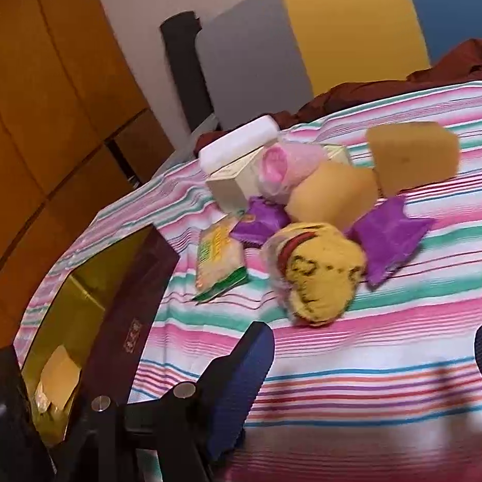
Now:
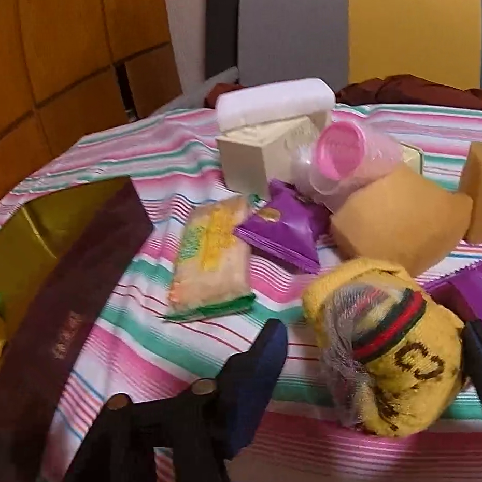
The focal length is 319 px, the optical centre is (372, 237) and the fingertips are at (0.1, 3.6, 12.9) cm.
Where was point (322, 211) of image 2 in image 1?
[282, 207]
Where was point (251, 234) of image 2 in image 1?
[240, 234]
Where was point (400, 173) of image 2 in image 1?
[323, 166]
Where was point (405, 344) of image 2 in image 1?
[292, 258]
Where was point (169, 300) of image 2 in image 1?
[196, 288]
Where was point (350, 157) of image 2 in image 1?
[282, 167]
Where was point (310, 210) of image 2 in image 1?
[275, 208]
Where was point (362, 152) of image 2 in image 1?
[286, 162]
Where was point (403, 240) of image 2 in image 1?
[326, 208]
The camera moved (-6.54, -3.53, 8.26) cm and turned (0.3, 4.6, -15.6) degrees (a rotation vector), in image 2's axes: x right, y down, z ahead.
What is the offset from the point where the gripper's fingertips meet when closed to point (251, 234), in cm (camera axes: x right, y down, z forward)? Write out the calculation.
In image 1: (240, 234)
Lens distortion: too large to triangulate
Depth ≈ 18.3 cm
Right of the camera ≈ -7.3 cm
Down from the camera ≈ -0.2 cm
From the fingertips = (right, down, depth) − fingertips = (-7.3, -0.2, 18.3) − (0.1, 3.6, 12.9) = (-7.4, -3.8, 5.4) cm
Would closing now pinch that exact spot? no
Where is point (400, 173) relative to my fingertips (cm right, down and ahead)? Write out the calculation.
In image 1: (323, 166)
Lens distortion: small
Without the rotation = (323, 166) rotated by (-0.3, -4.6, 15.6) degrees = (318, 153)
Disparity in x = 318 − 400 = -82 px
Pixels from centre = 318 − 372 = -54 px
Depth = (focal length × move right − pixels from centre × move ahead) ÷ disparity = (319 × (-6.54) − (-54) × 8.26) ÷ (-82) = (-2086.26 − (-446.04)) ÷ (-82) = -1640.22 ÷ (-82) = 20.0 cm
Right of the camera = (x − centre x) × depth ÷ focal length = (400 − 372) × 20.0 ÷ 319 = 1.8 cm
Down from the camera = (y − centre y) × depth ÷ focal length = (173 − 237) × 20.0 ÷ 319 = -4.0 cm
From the fingertips = (right, down, depth) − fingertips = (1.8, -4.0, 20.0) − (0.1, 3.6, 12.9) = (1.7, -7.6, 7.1) cm
Would closing now pinch that exact spot? no
